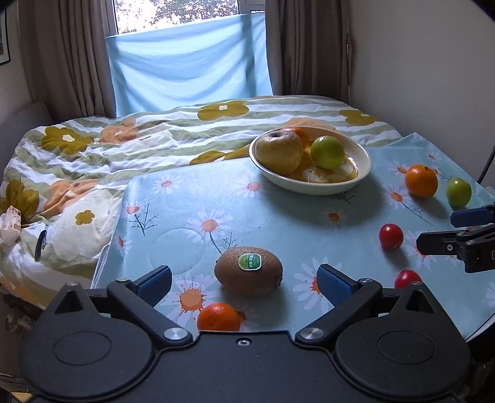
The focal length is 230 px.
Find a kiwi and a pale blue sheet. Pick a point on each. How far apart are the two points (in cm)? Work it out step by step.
Kiwi: at (248, 270), depth ≈ 20.0 cm
Pale blue sheet: at (210, 60), depth ≈ 131.8 cm
Offset across the image ≈ 113.0 cm
Depth offset = 131.8 − 20.0 = 111.8 cm
Distance = √(offset across the image² + depth offset²) = √(113.0² + 111.8²) = 159.0 cm
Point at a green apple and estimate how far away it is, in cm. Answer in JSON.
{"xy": [327, 150], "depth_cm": 32.5}
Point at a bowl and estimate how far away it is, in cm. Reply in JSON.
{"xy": [355, 151], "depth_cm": 36.7}
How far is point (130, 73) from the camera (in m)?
1.250
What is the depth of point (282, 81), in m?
1.408
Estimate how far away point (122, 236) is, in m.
0.280
